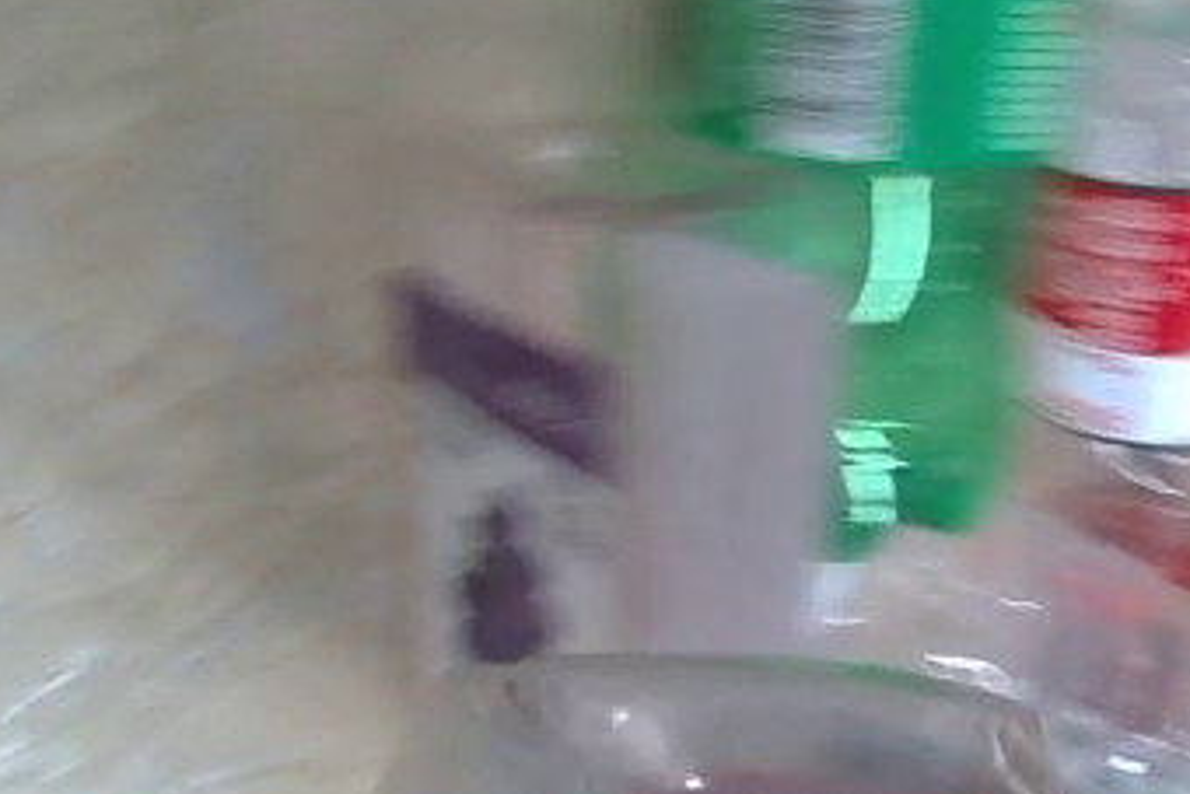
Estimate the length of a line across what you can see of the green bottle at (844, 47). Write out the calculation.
Physical span ~ 5.8 cm
Edge pixels: (696, 29), (1071, 75)
Span in pixels = sqrt((1071 - 696)**2 + (75 - 29)**2) = 378 px
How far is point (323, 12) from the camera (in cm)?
18.9
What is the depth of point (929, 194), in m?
0.201
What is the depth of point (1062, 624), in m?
0.360
